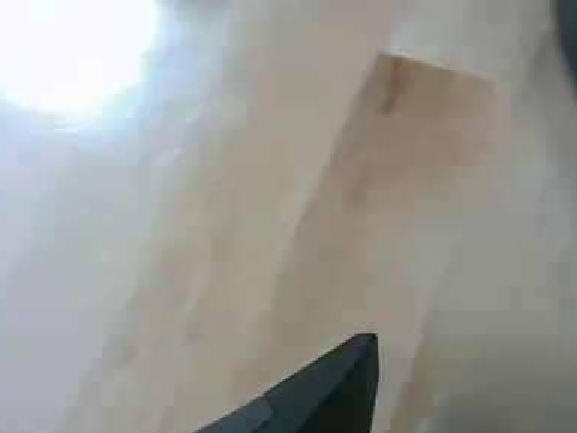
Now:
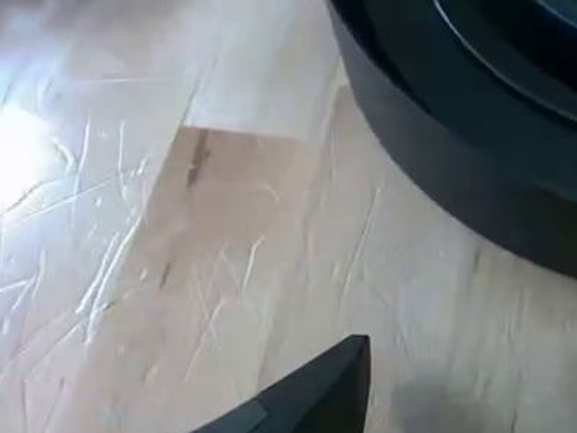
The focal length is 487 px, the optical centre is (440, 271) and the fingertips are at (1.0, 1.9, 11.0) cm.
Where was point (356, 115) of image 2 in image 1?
[555, 64]
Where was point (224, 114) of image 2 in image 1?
[423, 45]
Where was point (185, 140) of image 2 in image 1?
[382, 67]
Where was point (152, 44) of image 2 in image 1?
out of view
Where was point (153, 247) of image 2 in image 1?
[346, 173]
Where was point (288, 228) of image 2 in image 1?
[472, 177]
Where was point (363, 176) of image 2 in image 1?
[554, 130]
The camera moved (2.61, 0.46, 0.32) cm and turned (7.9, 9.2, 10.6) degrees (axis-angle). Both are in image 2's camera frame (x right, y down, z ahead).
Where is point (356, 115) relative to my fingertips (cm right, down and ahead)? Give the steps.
Match in image 1: (555, 64)
Lens distortion: small
Without the rotation = (555, 64) rotated by (-7.9, -9.2, -10.6) degrees = (440, 133)
Disparity in x = 440 − 356 = 84 px
Pixels from centre = 440 − 440 = 0 px
Depth = (focal length × move right − pixels from centre × move ahead) / disparity = (487 × 2.61 − 0 × 0.32) / 84 = (1271.07 − 0) / 84 = 1271.07 / 84 = 15.1 cm
Right of the camera = (x − centre x) × depth / focal length = (356 − 440) × 15.1 / 487 = -2.6 cm
Down from the camera = (y − centre y) × depth / focal length = (115 − 271) × 15.1 / 487 = -4.8 cm
Offset = (right, down, depth) − fingertips = (-2.6, -4.8, 15.1) − (1.0, 1.9, 11.0) = (-3.6, -6.7, 4.1) cm
Would the fingertips close on that exact spot? no
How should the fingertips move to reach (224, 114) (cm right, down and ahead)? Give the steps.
Match in image 1: (423, 45)
Lens distortion: small
Without the rotation = (423, 45) rotated by (-7.9, -9.2, -10.6) degrees = (312, 131)
Disparity in x = 312 − 224 = 88 px
Pixels from centre = 312 − 440 = -128 px
Depth = (focal length × move right − pixels from centre × move ahead) / disparity = (487 × 2.61 − (-128) × 0.32) / 88 = (1271.07 − (-40.96)) / 88 = 1312.03 / 88 = 14.9 cm
Right of the camera = (x − centre x) × depth / focal length = (224 − 440) × 14.9 / 487 = -6.6 cm
Down from the camera = (y − centre y) × depth / focal length = (114 − 271) × 14.9 / 487 = -4.8 cm
Offset = (right, down, depth) − fingertips = (-6.6, -4.8, 14.9) − (1.0, 1.9, 11.0) = (-7.6, -6.7, 3.9) cm
Would the fingertips close on that exact spot? no
